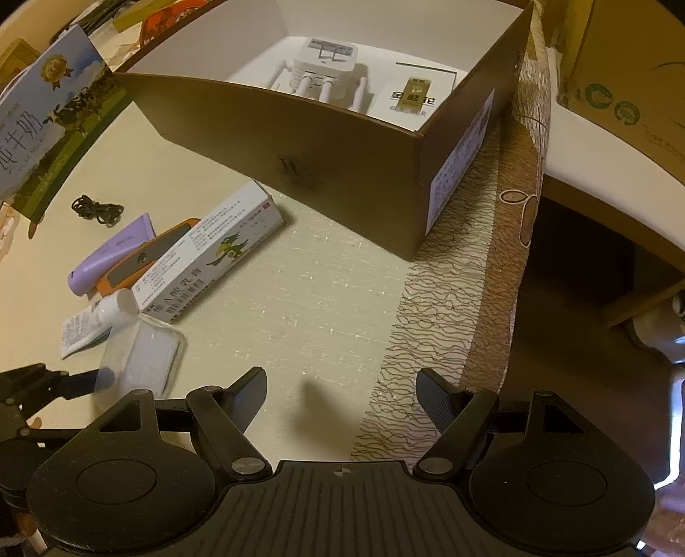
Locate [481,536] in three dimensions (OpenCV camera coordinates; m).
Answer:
(0.023, 0.038, 0.037)

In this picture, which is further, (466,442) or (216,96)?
(216,96)

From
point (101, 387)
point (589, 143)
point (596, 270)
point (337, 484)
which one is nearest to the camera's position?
point (337, 484)

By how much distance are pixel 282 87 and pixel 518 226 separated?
241mm

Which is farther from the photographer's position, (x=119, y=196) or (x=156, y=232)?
(x=119, y=196)

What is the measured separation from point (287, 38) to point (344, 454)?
51.1cm

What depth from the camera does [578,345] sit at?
605mm

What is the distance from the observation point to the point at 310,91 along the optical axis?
0.808ft

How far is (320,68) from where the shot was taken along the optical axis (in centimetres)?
23.5

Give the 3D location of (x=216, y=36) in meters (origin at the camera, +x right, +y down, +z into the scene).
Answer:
(-0.154, -0.324, 0.277)

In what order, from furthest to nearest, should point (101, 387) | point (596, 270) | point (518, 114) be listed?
point (596, 270) → point (518, 114) → point (101, 387)

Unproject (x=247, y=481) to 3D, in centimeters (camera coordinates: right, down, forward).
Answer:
(-1.8, 3.6, 5.4)

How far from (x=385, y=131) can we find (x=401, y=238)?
0.290ft

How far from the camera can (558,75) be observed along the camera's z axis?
30.9 centimetres

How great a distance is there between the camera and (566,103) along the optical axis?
297 mm

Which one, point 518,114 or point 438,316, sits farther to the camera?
point 518,114

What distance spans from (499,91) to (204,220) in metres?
0.238

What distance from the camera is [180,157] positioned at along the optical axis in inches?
11.76

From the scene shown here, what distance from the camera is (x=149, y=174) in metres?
0.302

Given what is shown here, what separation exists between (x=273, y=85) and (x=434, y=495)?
319mm

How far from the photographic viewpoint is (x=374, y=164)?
0.457 ft

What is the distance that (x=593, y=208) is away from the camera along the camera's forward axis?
0.987 feet

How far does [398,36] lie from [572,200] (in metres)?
0.288
